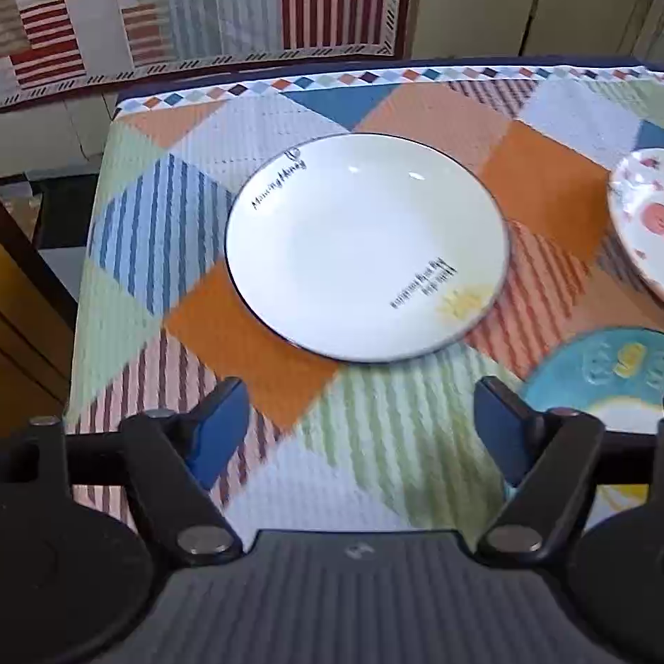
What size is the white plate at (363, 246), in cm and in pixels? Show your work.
True size ~ 19.9 cm
Edge pixels: (225, 247), (508, 247)
Size in pixels = 508 - 225 = 283 px
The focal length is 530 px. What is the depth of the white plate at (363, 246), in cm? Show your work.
Distance from the camera = focal length * true size / size in pixels = 530 * 19.9 / 283 = 37.3 cm
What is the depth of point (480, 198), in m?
0.393
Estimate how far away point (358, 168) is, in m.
0.426
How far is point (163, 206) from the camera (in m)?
0.421
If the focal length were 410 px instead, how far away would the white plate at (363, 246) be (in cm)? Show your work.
Distance from the camera = focal length * true size / size in pixels = 410 * 19.9 / 283 = 28.8 cm
